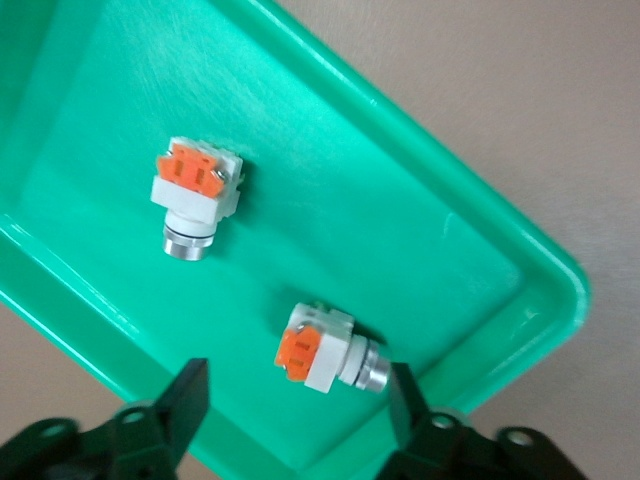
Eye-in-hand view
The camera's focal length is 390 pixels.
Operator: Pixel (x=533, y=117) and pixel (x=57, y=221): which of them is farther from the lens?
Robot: Pixel (x=57, y=221).
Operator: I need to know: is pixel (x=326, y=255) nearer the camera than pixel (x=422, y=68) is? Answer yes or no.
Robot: No.
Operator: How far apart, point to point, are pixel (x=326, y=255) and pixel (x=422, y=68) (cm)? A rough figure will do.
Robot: About 11 centimeters.
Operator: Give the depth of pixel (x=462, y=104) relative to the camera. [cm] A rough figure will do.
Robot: About 19 centimeters.
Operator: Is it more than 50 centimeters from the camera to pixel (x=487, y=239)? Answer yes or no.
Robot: No.
